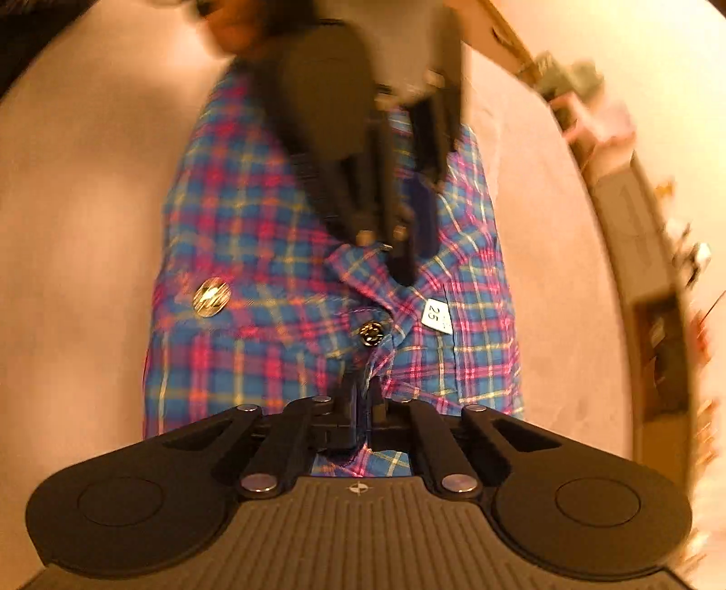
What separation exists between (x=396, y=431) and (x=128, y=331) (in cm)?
15.4

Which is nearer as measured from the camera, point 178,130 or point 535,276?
point 178,130

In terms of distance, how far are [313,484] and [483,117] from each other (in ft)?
1.600

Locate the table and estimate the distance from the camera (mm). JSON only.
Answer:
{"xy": [90, 227], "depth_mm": 156}

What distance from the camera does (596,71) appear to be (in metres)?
1.491

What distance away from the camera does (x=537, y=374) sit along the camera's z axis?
0.324 metres

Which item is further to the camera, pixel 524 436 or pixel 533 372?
pixel 533 372

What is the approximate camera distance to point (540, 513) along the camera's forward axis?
0.152 feet

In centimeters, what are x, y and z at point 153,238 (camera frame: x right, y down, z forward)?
(-12.2, -3.9, 17.5)

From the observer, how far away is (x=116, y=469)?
5.3cm

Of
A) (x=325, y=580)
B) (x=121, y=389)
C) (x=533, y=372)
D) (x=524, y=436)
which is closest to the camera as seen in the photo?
(x=325, y=580)

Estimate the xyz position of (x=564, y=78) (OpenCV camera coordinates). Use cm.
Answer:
(133.9, -146.0, 154.2)

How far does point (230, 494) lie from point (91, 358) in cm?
15.0

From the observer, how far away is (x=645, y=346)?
1084mm

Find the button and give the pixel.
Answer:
(372, 335)

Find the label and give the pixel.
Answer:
[434,314]

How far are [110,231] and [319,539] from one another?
0.660ft

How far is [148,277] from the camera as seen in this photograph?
6.66 inches

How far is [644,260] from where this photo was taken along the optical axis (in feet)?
3.426

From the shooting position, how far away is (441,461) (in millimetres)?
65
